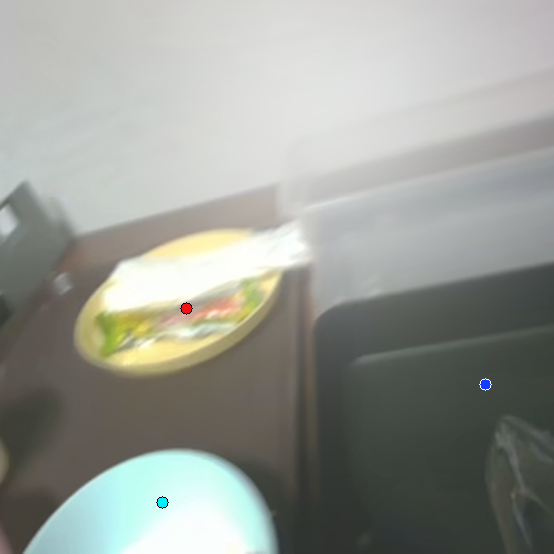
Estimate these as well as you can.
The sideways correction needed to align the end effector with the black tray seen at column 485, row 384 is 140 millimeters to the right.
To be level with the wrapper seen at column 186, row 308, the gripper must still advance 301 millimeters.
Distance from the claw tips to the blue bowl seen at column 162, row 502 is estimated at 187 millimeters.
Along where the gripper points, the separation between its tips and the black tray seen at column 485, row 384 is 157 millimeters.
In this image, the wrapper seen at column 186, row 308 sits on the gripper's left.
